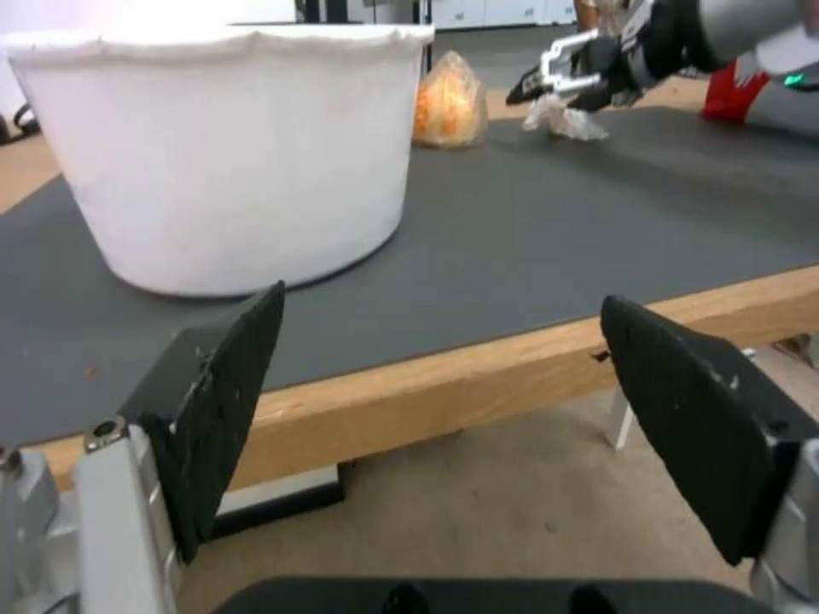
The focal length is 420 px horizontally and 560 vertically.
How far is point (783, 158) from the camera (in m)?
0.392
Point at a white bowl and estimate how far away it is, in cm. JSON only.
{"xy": [235, 159], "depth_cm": 17.3}
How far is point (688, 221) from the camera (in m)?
0.283
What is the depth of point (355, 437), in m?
0.168
